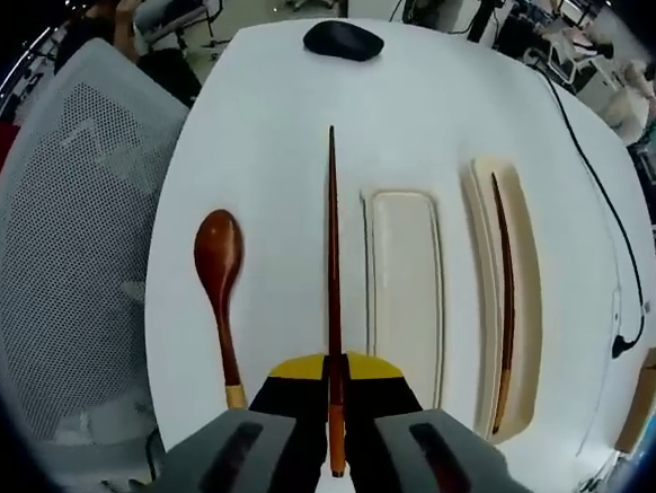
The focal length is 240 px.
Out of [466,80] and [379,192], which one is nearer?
[379,192]

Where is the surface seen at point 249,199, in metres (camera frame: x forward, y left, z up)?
(0.176, 0.061, 0.037)

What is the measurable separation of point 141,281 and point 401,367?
250 mm

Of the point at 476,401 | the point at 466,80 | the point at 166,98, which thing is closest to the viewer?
the point at 476,401

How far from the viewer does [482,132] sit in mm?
190

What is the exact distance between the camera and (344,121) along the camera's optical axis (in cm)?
19.2

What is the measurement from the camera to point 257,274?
0.531 ft

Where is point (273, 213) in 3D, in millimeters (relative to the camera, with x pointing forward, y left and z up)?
(172, 40, 24)

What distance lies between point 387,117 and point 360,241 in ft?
0.403

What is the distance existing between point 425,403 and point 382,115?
0.244m

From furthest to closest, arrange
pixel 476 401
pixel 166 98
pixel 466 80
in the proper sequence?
pixel 466 80 > pixel 166 98 > pixel 476 401

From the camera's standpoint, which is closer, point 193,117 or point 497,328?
point 497,328

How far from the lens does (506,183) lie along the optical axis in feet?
0.528

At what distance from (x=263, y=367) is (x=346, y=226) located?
0.116 m

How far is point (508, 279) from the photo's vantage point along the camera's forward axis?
0.150m

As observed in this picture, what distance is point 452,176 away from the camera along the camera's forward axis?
6.97 inches

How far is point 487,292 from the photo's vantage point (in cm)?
15.0

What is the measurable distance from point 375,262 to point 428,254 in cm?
4.0

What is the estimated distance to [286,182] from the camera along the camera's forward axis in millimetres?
178

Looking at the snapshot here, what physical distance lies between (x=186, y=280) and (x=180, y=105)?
0.204 meters

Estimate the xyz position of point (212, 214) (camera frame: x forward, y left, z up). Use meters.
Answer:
(0.165, 0.088, 0.024)

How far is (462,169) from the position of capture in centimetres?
17.9

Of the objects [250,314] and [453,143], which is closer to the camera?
[250,314]
